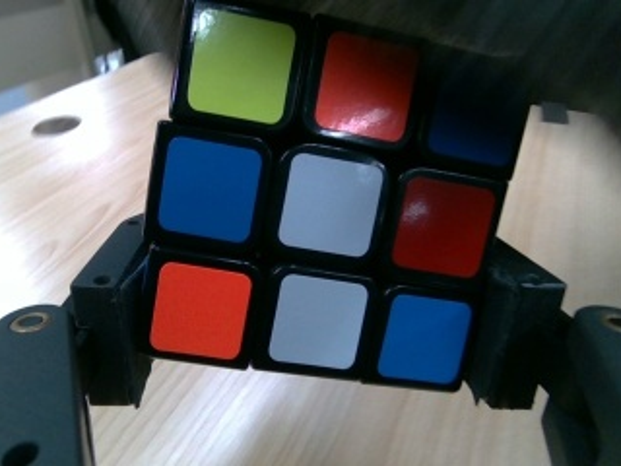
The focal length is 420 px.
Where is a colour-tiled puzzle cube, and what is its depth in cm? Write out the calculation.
Pixel: (336, 146)
Opposite edges: (152, 171), (495, 228)
Apparent size = √((495 − 152)² + (228 − 171)²) = 348 px
True size ≈ 6.3 cm
Distance = focal length × true size ÷ apparent size = 420 × 6.3 ÷ 348 = 7.6 cm
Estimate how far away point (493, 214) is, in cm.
7.5
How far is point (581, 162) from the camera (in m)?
0.33
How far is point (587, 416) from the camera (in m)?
0.06
